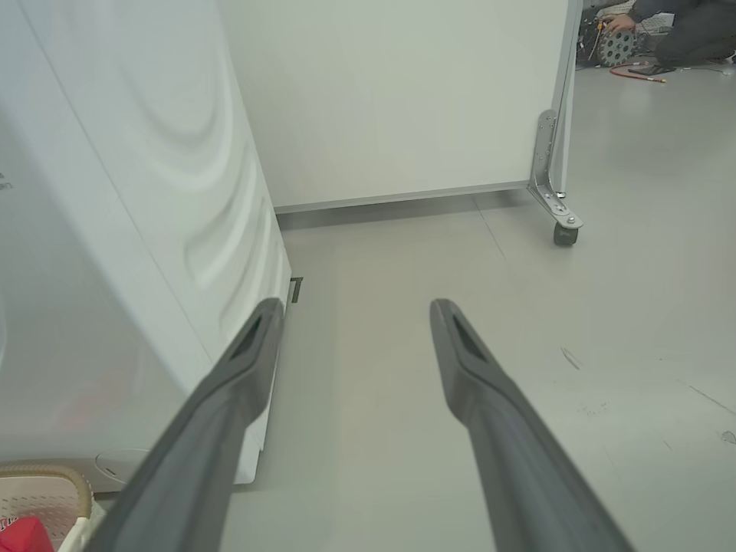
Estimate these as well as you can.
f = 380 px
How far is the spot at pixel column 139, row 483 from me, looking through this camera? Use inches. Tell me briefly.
Its depth is about 2.2 in.

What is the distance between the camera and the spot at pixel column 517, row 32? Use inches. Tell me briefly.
The camera is 28.7 in from the spot at pixel column 517, row 32.

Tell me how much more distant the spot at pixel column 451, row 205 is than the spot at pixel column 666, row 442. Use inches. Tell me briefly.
21.6 in.

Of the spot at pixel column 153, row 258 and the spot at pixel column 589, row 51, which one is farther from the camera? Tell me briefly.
Looks like the spot at pixel column 589, row 51.

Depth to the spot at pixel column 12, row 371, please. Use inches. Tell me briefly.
It's roughly 11.2 in from the lens.

